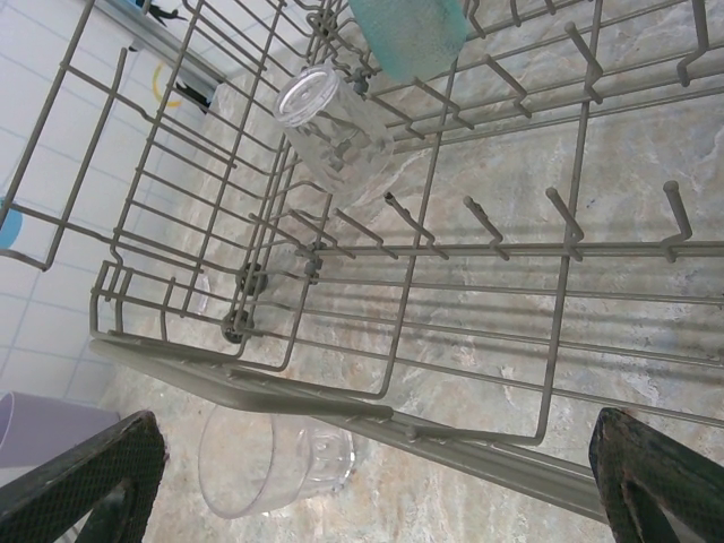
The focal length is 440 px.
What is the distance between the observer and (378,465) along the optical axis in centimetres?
32.7

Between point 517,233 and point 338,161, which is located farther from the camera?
point 338,161

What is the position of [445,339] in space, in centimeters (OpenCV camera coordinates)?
(5.8, 5.0, 32.6)

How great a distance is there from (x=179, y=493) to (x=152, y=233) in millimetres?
459

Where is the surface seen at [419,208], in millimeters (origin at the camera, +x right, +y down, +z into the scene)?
(46, -55, 385)

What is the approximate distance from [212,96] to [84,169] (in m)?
0.532

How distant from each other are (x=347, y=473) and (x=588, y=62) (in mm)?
355

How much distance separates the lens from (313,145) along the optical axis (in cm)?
34.0

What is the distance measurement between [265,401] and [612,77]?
32.1 cm

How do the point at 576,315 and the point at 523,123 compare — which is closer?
the point at 576,315

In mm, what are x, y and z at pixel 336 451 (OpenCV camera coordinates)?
(-22, 135, 330)

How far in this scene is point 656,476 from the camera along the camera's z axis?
73mm

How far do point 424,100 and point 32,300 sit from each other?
2.044 feet

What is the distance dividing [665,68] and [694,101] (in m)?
0.033

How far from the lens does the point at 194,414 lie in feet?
1.628

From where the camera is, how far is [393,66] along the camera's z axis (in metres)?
0.356

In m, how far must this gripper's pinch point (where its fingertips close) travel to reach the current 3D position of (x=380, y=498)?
0.257

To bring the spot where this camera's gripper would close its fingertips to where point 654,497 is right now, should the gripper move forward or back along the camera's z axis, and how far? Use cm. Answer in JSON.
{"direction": "back", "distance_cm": 2.1}

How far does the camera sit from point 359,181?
39.7cm

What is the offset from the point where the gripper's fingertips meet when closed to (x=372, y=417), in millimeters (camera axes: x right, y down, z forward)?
(0, 21, 74)

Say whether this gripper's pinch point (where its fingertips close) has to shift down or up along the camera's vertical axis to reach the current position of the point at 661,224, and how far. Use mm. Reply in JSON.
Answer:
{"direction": "up", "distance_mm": 63}

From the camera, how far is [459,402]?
0.997 feet

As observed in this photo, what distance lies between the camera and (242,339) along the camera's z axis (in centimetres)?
44.9

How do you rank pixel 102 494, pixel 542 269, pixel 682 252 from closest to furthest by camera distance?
1. pixel 102 494
2. pixel 682 252
3. pixel 542 269

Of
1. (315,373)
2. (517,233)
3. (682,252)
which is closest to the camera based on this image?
(682,252)

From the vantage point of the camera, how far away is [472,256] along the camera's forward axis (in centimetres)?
33.4

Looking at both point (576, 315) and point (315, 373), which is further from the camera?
point (315, 373)
